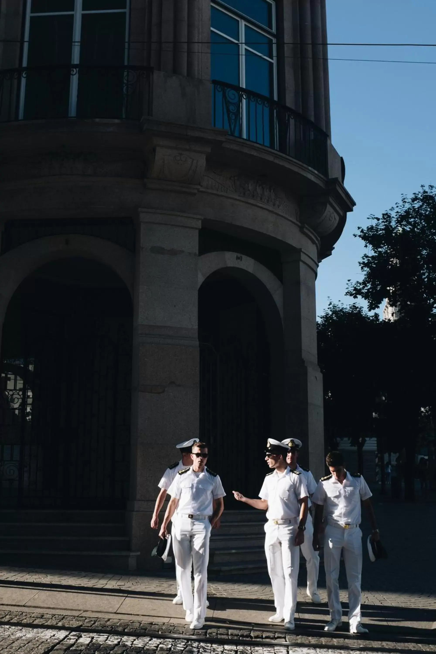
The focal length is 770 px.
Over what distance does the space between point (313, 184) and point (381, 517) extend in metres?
12.4

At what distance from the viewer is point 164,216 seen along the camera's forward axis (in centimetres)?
1188

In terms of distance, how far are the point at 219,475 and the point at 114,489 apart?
2376mm

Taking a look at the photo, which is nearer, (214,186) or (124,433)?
(214,186)

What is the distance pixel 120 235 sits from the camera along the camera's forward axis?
12.4 m

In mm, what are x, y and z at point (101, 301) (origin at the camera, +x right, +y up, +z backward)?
(-2477, 550, -16344)

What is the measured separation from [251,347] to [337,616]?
7588 mm

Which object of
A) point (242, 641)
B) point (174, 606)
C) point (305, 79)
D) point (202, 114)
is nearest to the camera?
point (242, 641)

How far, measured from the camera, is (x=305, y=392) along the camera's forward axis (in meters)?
13.4

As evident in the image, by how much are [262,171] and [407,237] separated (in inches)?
782

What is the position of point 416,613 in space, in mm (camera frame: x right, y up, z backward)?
(2083, -3003, -8055)

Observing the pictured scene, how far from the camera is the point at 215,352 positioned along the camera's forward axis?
1310 centimetres

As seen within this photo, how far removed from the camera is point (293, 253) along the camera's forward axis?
1388 centimetres

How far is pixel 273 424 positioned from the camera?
13695 millimetres

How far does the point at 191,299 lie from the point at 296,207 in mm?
3255

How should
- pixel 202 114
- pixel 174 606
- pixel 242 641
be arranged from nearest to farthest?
pixel 242 641, pixel 174 606, pixel 202 114

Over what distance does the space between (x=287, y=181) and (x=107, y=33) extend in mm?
3954

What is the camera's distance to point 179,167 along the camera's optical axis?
1172 cm

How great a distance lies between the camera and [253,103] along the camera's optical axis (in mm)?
13500

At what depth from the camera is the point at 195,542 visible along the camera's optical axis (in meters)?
7.44

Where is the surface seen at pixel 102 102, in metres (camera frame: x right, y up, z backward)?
(-1.87, 3.63, -12.40)

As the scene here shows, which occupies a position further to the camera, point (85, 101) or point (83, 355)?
point (83, 355)
